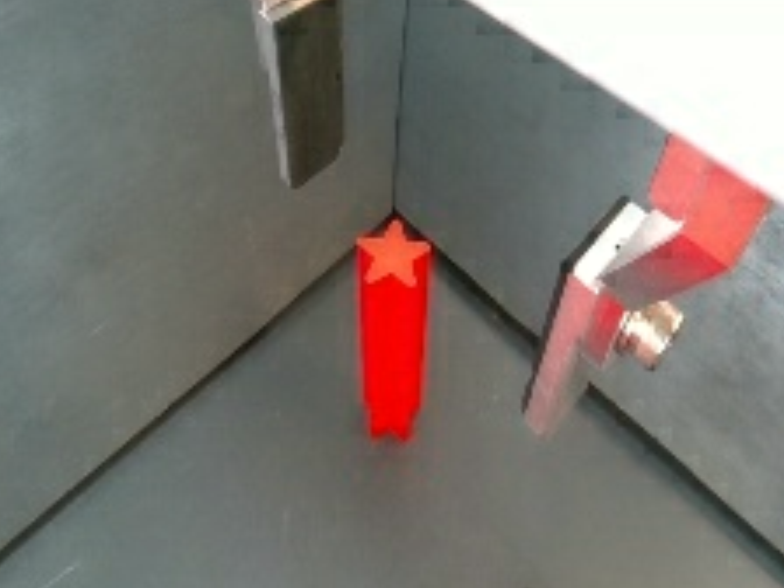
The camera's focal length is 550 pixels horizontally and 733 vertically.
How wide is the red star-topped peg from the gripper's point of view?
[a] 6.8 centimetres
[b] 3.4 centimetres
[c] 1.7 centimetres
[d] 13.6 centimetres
b
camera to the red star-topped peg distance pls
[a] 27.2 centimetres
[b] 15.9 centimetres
a
